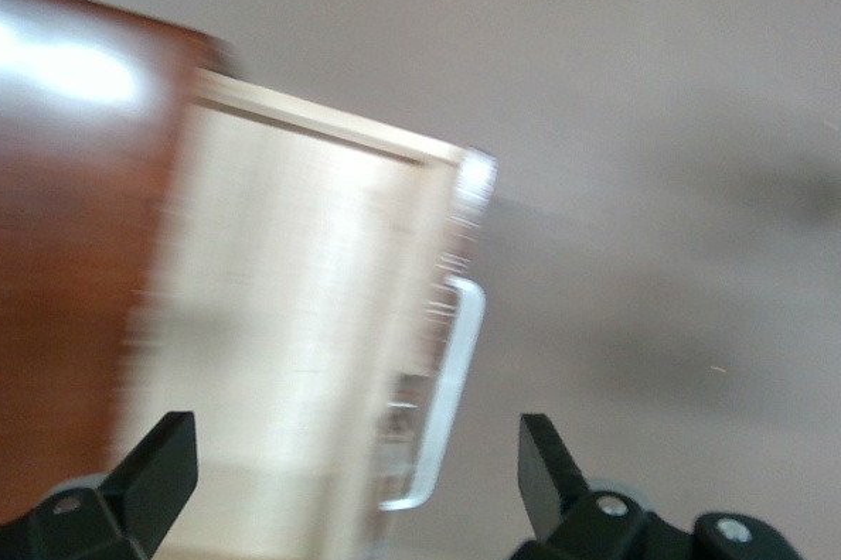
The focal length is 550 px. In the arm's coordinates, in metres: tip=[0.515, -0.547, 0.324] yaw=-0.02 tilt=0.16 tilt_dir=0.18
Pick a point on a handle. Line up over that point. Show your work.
Handle: pixel (470, 297)
Where the gripper would land: (326, 308)
Offset right in the image ≈ 0.138 m
Offset up in the image ≈ -0.016 m
Image right, in the arm's axes = (cos(yaw), sin(yaw)) = (cos(-0.02), sin(-0.02)) = (1.000, -0.020)
Image up, in the arm's axes = (-sin(yaw), cos(yaw)) = (0.020, 1.000)
Move = offset right * image right + offset up * image up = 0.138 * (1.000, -0.020) + (-0.016) * (0.020, 1.000) = (0.138, -0.019) m
Target = tip + move = (0.515, -0.547) + (0.138, -0.019) = (0.653, -0.566) m
Distance to move = sqrt(0.138^2 + (-0.019)^2) = 0.139 m
Lined up already (within 0.02 m)? 0.139 >= 0.02, so no
